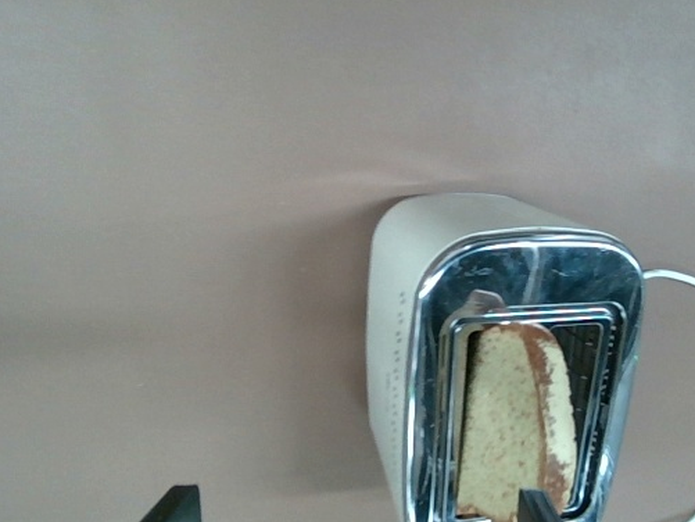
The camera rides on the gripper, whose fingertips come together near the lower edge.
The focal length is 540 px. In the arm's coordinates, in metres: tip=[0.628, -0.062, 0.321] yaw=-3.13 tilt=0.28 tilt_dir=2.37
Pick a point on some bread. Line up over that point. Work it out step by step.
Bread: at (518, 426)
Spot straight below the gripper: (308, 263)
Gap right in the picture ≈ 0.092 m
Gap up in the picture ≈ -0.039 m
Picture right, in the arm's axes = (cos(yaw), sin(yaw)) = (cos(-3.13), sin(-3.13)) = (-1.000, -0.012)
Picture up, in the arm's axes = (-sin(yaw), cos(yaw)) = (0.012, -1.000)
Move = gap right × picture right + gap up × picture up = 0.092 × (-1.000, -0.012) + (-0.039) × (0.012, -1.000) = (-0.092, 0.038) m
New position = tip + move = (0.628, -0.062) + (-0.092, 0.038) = (0.536, -0.024) m
Length of the move = √((-0.092)² + 0.038²) = 0.100 m
Already lined up (within 0.02 m)? 0.100 ≥ 0.02, so no
